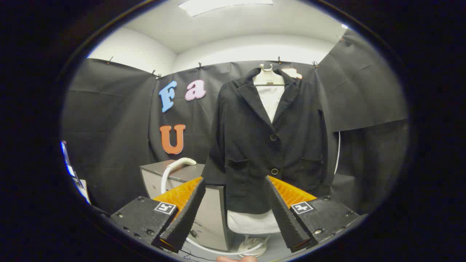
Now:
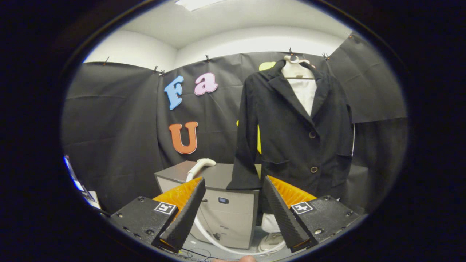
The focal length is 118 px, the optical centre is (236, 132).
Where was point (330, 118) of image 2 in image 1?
[296, 122]
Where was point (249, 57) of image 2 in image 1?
[238, 66]
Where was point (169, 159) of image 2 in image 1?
[157, 157]
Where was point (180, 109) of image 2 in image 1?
[171, 112]
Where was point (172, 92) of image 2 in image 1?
[165, 95]
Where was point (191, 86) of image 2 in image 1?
[183, 92]
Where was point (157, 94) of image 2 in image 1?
[152, 97]
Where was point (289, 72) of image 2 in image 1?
[261, 79]
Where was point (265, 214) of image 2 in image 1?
[229, 212]
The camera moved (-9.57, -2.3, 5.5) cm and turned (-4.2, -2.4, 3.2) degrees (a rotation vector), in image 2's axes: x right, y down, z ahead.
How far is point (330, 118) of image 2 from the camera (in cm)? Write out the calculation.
In image 1: (296, 122)
Lens distortion: too large to triangulate
Depth ≈ 29.0 cm
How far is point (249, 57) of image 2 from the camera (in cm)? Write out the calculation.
In image 1: (238, 66)
Lens distortion: too large to triangulate
Depth ≈ 78.9 cm
